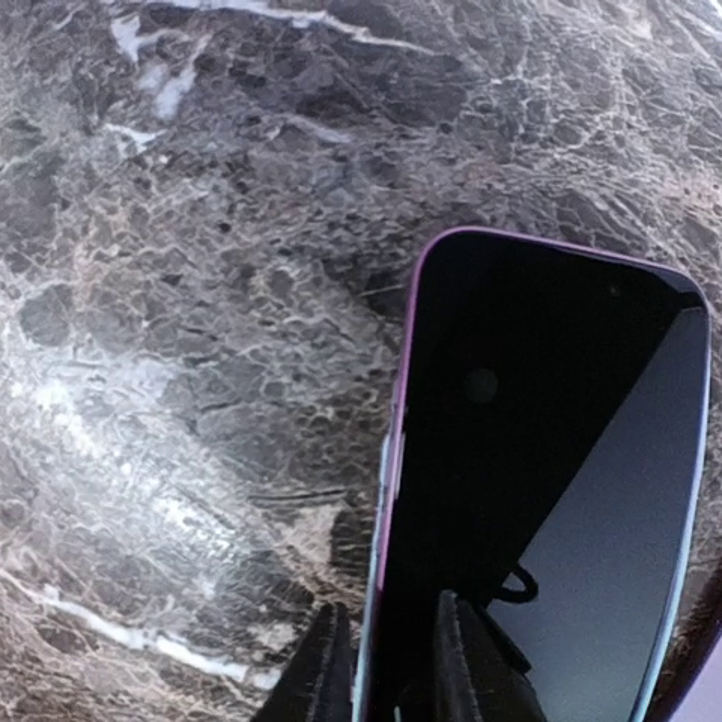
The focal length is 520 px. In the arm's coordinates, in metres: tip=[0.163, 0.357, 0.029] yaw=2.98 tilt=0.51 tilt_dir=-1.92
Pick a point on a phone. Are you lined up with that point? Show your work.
Phone: at (545, 444)
Where the gripper would land: (391, 612)
Offset right in the picture ~ 0.033 m
Offset up in the picture ~ 0.036 m
Picture right, in the arm's axes = (cos(yaw), sin(yaw)) = (cos(2.98), sin(2.98)) = (-0.987, 0.161)
Picture up, in the arm's axes = (-sin(yaw), cos(yaw)) = (-0.161, -0.987)
Move = offset right * picture right + offset up * picture up = 0.033 * (-0.987, 0.161) + 0.036 * (-0.161, -0.987) = (-0.038, -0.030) m
New position = tip + move = (0.163, 0.357) + (-0.038, -0.030) = (0.125, 0.327) m
Distance to move = sqrt((-0.038)**2 + (-0.030)**2) = 0.048 m
Lined up (within 0.02 m)? 0.048 >= 0.02, so no
